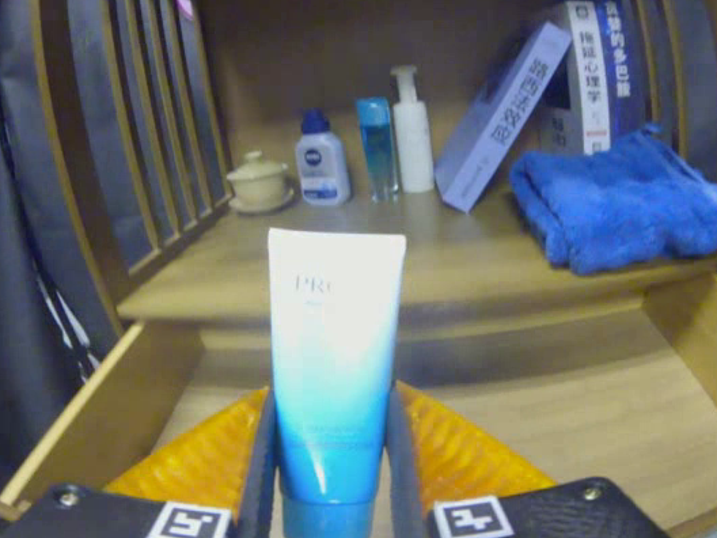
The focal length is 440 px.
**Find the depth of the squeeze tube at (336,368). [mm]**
129

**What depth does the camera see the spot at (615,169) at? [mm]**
361

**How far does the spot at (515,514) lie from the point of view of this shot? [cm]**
7.0

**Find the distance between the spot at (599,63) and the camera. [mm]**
381

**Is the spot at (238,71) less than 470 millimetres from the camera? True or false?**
false

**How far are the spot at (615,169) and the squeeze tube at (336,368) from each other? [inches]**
14.5

